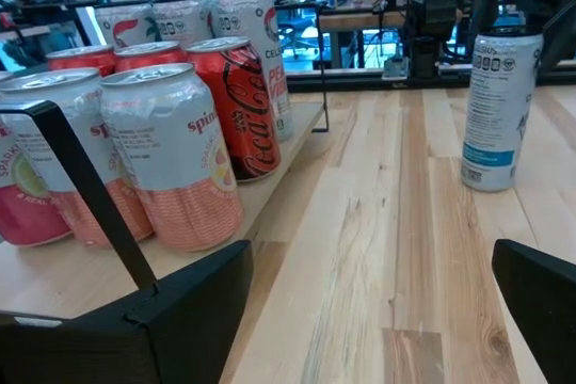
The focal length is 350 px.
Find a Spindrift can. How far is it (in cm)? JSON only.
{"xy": [507, 51], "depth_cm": 29.7}
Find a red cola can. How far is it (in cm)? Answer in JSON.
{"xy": [95, 57], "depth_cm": 29.2}
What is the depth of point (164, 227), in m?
0.253
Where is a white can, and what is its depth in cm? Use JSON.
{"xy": [187, 33], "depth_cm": 35.7}
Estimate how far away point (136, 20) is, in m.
0.348
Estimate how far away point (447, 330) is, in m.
0.249
